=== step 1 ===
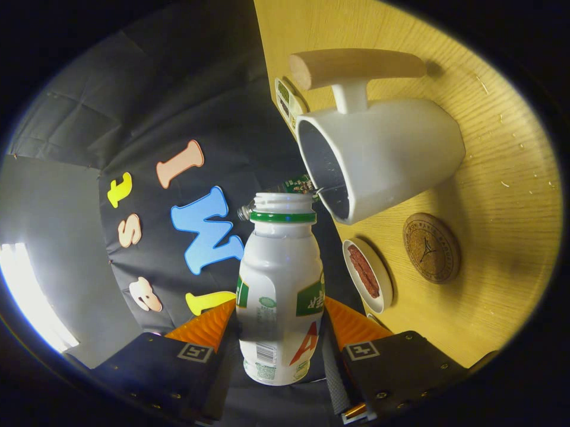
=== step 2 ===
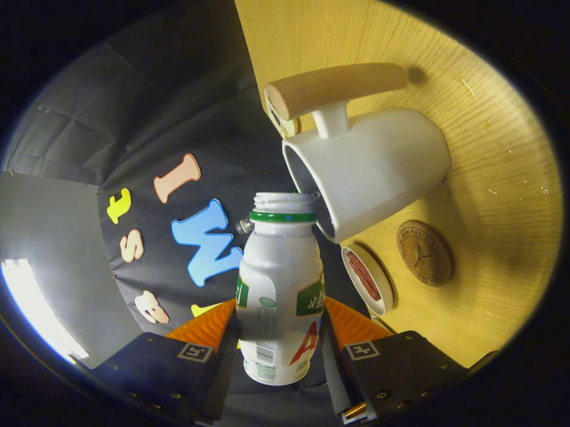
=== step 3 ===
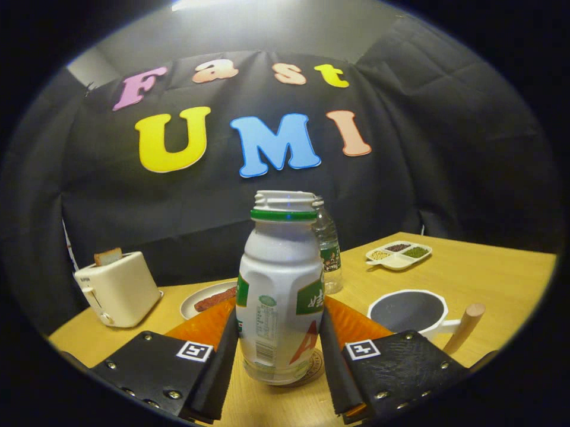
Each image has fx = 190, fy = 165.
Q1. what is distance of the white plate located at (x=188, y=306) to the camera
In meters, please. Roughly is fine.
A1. 0.33 meters

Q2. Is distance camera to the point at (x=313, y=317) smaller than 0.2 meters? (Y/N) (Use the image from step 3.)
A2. Y

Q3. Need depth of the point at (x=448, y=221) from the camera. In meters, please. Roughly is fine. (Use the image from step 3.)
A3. 0.74 meters

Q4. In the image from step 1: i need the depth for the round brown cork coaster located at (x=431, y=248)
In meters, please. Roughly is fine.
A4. 0.18 meters

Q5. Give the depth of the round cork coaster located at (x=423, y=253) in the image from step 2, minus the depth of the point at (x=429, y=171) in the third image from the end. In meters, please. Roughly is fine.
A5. 0.08 meters

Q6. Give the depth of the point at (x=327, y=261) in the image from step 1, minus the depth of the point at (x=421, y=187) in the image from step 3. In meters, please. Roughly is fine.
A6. -0.18 meters

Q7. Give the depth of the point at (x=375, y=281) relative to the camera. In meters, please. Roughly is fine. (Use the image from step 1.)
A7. 0.35 meters

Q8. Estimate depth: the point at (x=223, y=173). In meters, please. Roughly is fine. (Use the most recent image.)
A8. 0.66 meters

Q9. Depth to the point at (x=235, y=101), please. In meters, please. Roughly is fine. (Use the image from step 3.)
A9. 0.68 meters

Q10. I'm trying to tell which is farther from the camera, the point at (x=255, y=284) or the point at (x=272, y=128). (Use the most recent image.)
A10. the point at (x=272, y=128)

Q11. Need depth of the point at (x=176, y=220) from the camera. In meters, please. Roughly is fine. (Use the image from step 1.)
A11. 0.78 meters

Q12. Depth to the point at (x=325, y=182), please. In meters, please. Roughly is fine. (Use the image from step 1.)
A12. 0.17 meters

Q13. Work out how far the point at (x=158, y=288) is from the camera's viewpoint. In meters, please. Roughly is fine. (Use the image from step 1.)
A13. 0.75 meters

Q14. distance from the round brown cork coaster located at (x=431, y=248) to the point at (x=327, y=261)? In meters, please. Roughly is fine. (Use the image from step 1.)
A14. 0.53 meters

